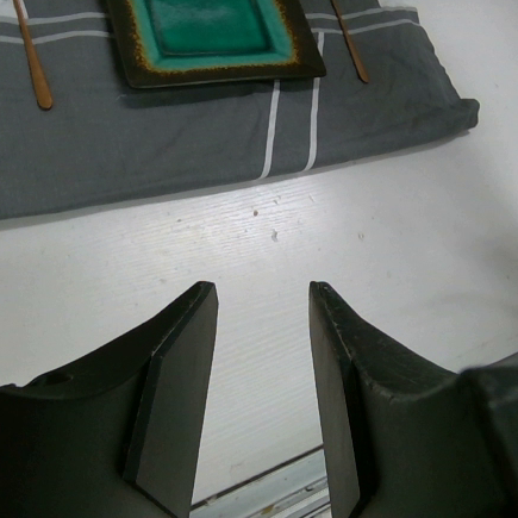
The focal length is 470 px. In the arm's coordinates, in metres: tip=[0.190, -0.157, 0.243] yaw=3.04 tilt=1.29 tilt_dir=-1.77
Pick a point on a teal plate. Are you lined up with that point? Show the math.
Teal plate: at (205, 14)
Spot straight below the gripper: (178, 372)
Gap right in the picture ≈ -0.001 m
Gap up in the picture ≈ 0.355 m
Picture right, in the arm's axes = (cos(yaw), sin(yaw)) = (cos(3.04), sin(3.04)) = (-0.995, 0.101)
Picture up, in the arm's axes = (-sin(yaw), cos(yaw)) = (-0.101, -0.995)
Move = gap right × picture right + gap up × picture up = -0.001 × (-0.995, 0.101) + 0.355 × (-0.101, -0.995) = (-0.035, -0.353) m
New position = tip + move = (0.190, -0.157) + (-0.035, -0.353) = (0.155, -0.510) m
Distance to move = √((-0.035)² + (-0.353)²) = 0.355 m
Lined up (within 0.02 m)? 0.355 ≥ 0.02, so no
